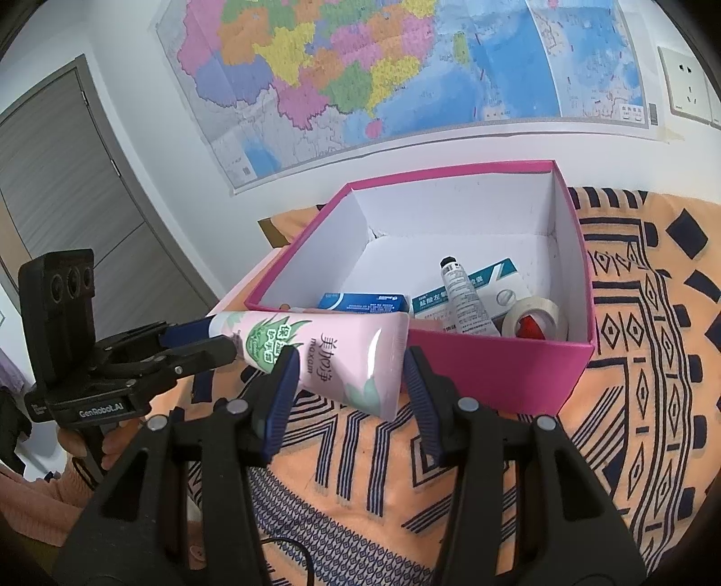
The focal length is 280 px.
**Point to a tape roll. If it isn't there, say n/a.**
(536, 315)

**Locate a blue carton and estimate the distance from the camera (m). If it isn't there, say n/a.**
(365, 302), 0.308m

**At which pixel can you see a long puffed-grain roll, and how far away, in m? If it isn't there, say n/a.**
n/a

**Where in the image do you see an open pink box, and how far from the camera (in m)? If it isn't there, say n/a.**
(495, 365), 0.143m

